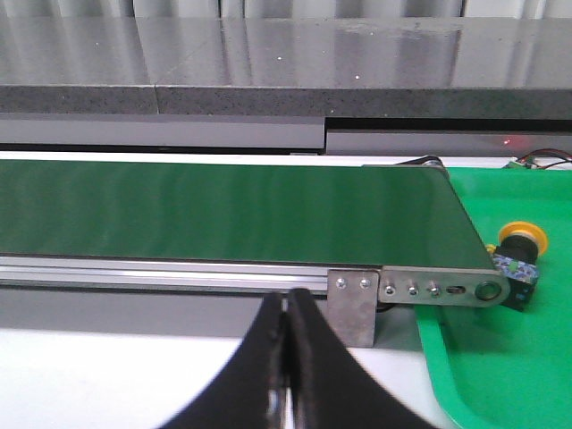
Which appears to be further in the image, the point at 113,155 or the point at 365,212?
the point at 113,155

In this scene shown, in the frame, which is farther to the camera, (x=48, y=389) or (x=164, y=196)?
(x=164, y=196)

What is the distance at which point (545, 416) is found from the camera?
10.55 inches

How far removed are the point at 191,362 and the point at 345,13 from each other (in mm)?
990

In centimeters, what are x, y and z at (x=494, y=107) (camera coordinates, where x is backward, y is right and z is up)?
(-55.3, 25.7, 12.2)

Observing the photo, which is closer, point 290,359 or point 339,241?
point 290,359

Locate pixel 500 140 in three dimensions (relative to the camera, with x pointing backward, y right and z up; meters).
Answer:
(-0.593, 0.284, 0.087)

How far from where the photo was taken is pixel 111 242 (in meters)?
0.318

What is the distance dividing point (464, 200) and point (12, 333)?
448 mm

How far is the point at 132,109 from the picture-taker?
1.934 ft

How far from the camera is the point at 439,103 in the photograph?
0.555m

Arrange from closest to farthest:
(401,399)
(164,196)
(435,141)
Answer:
(401,399)
(164,196)
(435,141)

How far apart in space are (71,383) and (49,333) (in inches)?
2.33

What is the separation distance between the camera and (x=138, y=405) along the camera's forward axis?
286 mm

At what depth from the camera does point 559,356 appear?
0.305 m

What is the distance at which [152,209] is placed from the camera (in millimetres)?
356

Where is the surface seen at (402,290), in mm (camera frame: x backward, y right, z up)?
(-288, 74, -56)

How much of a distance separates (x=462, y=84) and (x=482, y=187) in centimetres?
15.0

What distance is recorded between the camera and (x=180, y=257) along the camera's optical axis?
0.301 meters

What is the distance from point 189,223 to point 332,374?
0.905ft

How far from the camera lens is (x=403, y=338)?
326 millimetres

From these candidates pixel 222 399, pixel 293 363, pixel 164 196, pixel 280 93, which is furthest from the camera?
pixel 280 93

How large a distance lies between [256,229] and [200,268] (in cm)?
5.3
